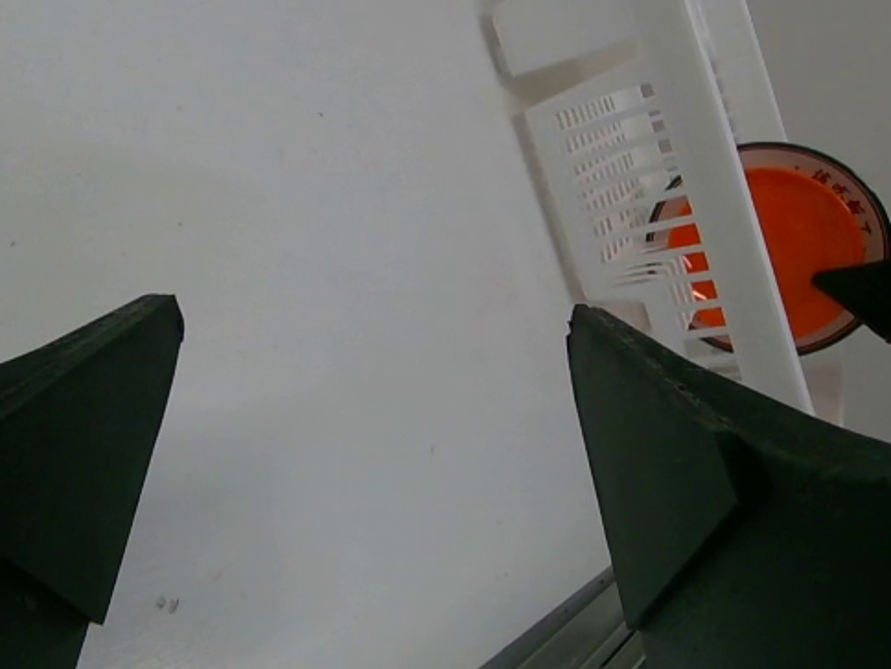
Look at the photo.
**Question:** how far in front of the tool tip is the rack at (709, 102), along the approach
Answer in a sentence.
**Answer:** To be level with the rack at (709, 102), the gripper must still advance 0.265 meters.

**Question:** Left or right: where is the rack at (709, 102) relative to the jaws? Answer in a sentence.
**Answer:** For alignment with the rack at (709, 102), the direction of travel is right.

